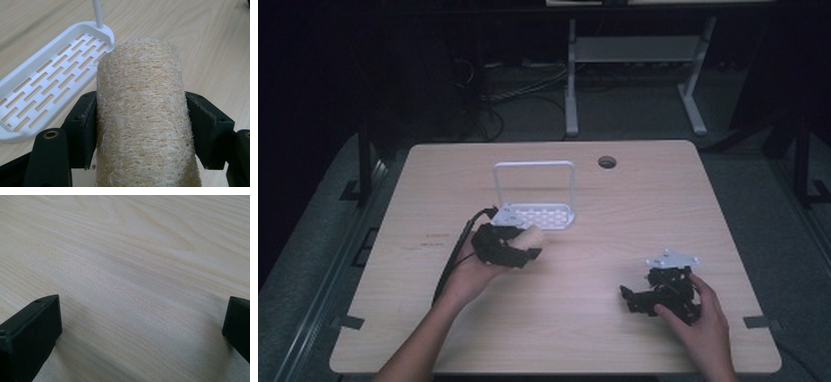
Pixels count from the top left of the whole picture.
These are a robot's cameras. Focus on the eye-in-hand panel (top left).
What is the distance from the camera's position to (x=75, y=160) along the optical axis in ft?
0.232

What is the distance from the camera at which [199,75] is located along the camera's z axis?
0.195m

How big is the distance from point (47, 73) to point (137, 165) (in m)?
0.172

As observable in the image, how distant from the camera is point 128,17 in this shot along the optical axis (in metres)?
0.241

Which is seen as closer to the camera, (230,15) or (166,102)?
(166,102)

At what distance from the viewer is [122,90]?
6.5 cm

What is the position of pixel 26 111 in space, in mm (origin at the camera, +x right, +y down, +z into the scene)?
(-100, 18, 171)

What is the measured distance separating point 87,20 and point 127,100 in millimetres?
212

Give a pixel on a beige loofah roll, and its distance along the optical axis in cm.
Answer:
[141, 113], 6.0 cm

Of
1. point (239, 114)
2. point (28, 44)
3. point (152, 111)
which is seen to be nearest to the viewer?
point (152, 111)

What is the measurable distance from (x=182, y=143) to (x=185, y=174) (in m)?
0.010

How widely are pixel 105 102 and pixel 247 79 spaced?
193mm

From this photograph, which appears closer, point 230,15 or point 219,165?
point 219,165

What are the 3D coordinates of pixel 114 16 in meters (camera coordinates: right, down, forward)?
(-0.015, -0.110, 0.243)

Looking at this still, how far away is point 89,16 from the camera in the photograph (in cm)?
24.3

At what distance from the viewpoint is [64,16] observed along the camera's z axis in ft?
0.795

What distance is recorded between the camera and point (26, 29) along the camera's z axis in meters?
0.230

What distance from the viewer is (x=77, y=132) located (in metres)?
0.067
